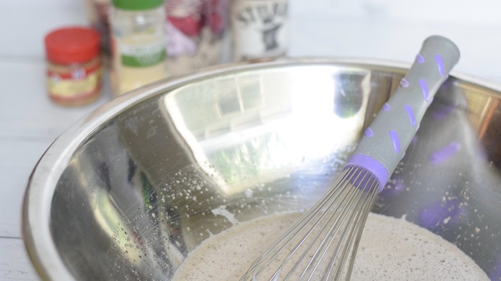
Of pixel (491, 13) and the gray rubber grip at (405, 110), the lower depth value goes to the gray rubber grip at (405, 110).
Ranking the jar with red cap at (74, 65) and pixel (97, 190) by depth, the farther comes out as the jar with red cap at (74, 65).
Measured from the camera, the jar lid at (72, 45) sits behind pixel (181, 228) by 16.9cm.
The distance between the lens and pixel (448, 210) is 77.1cm.
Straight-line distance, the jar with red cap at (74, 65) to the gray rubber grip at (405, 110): 35.7cm.
